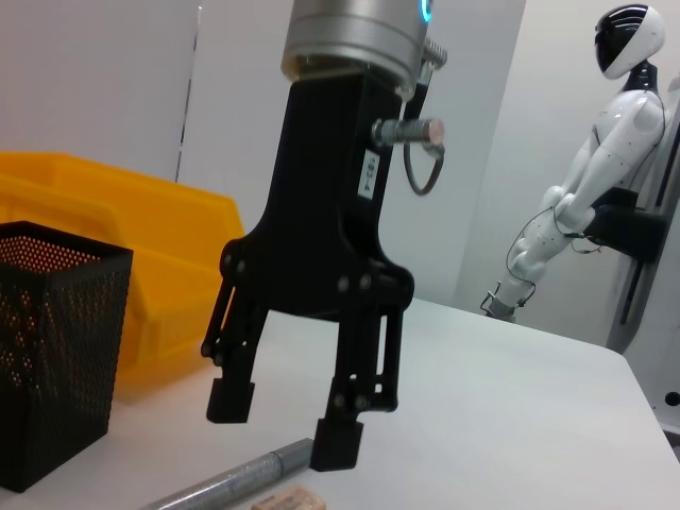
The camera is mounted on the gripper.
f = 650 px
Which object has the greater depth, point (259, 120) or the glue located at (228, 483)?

Point (259, 120) sits farther back.

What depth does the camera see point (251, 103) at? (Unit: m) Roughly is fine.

It's about 0.85 m away.

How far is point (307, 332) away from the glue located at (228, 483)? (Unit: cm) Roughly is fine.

I'd say 29 cm.

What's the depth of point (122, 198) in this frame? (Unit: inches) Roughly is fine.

Estimated at 22 in.

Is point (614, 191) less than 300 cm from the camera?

yes

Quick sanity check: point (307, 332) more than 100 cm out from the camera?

no

